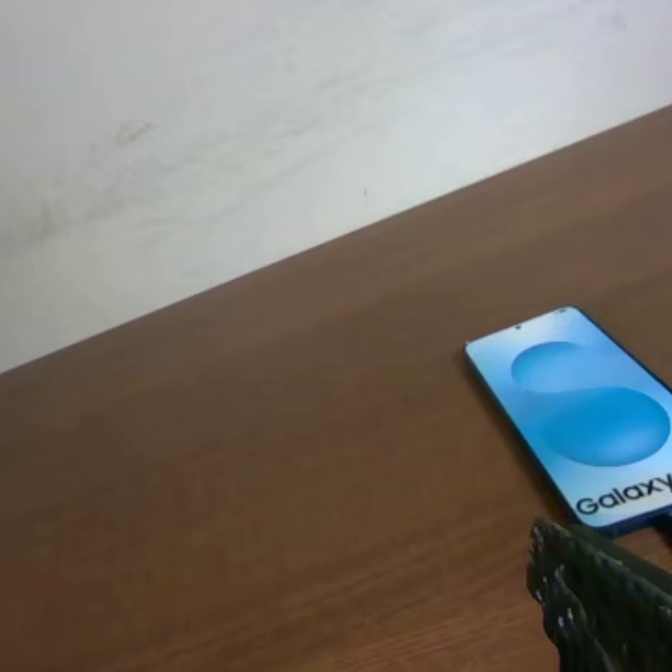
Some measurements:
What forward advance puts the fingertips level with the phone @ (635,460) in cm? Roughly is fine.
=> roughly 15 centimeters
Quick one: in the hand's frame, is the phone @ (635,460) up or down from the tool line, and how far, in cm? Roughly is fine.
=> down 10 centimeters
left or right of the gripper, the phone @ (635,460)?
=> right
